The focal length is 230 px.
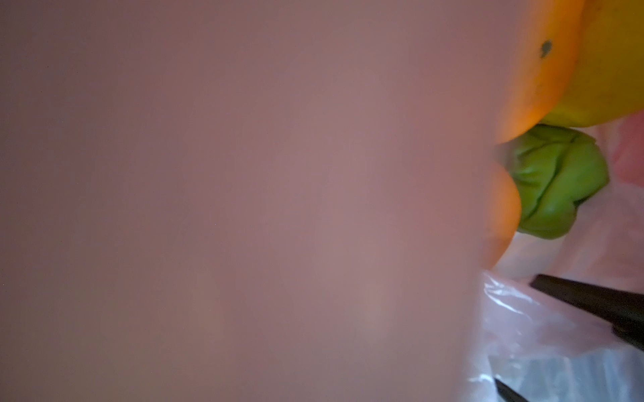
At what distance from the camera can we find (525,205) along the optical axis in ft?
0.463

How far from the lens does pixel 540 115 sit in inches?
5.15

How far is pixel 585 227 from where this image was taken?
5.50 inches

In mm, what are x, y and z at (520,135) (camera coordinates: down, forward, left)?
(-36, 143, -124)

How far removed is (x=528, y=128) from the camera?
137 millimetres

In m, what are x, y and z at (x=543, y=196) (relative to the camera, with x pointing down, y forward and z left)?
(0.001, 0.136, -0.133)

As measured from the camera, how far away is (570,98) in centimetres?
12.2

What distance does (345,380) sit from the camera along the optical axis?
0.559ft

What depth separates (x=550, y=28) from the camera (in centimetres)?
12.0

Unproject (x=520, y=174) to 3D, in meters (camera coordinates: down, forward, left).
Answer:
(-0.012, 0.140, -0.122)

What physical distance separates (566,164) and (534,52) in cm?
6.3

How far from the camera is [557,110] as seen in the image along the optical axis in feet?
0.419

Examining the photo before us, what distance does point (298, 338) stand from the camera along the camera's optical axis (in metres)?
0.076
